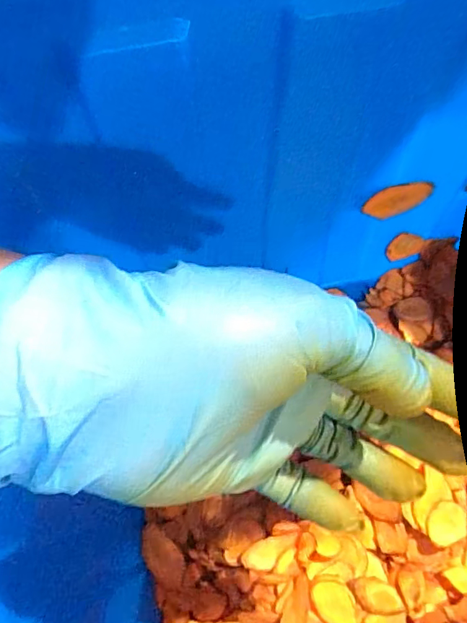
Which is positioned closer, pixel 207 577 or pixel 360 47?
pixel 360 47

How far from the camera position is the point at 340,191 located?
43.6 cm

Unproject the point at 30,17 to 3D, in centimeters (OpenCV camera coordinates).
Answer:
(-10.8, -15.6, 24.6)

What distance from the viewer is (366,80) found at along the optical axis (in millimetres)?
325

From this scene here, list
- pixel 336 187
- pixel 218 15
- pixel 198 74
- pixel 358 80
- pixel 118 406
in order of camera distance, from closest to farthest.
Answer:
pixel 118 406
pixel 218 15
pixel 198 74
pixel 358 80
pixel 336 187

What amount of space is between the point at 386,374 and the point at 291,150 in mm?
288

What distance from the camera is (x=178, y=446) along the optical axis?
0.12 m

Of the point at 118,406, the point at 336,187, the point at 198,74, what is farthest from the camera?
the point at 336,187

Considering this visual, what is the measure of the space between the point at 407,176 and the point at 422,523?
31.5cm

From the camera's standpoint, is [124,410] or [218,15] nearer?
[124,410]

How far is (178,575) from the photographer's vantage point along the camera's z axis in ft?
1.50

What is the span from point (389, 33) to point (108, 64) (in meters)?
0.17

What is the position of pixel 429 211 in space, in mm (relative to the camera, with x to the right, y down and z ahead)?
(212, -108, 499)

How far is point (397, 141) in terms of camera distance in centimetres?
38.6

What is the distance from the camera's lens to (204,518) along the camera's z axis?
453mm

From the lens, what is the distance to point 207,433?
117mm

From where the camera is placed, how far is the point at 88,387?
0.11 m

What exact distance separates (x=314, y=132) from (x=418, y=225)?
22.1cm

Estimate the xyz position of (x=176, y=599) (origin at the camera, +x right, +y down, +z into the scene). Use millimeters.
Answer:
(-57, 284, 455)

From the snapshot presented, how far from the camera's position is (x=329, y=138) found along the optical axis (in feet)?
1.22

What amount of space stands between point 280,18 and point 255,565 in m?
0.41

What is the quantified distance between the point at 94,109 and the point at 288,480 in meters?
0.26

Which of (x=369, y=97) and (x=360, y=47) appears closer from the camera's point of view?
(x=360, y=47)
